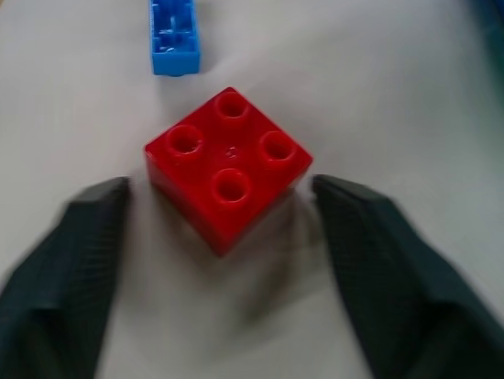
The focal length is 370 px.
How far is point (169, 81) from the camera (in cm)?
12.3
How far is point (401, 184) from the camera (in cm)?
10.7
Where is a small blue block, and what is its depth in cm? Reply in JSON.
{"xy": [175, 48], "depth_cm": 12.1}
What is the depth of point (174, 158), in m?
0.087
